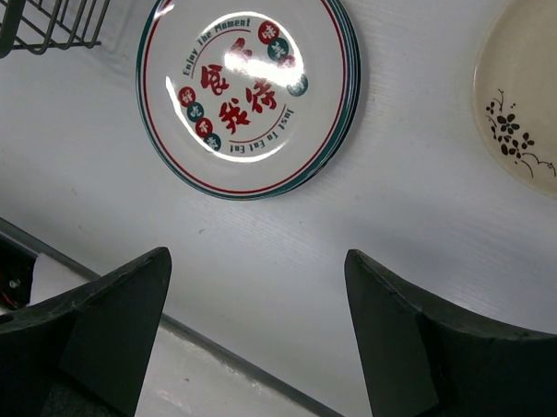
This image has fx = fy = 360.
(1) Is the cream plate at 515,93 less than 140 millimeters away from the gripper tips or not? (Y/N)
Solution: N.
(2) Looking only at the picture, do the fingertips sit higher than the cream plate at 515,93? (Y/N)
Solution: N.
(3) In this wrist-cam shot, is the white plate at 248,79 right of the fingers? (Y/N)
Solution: N.
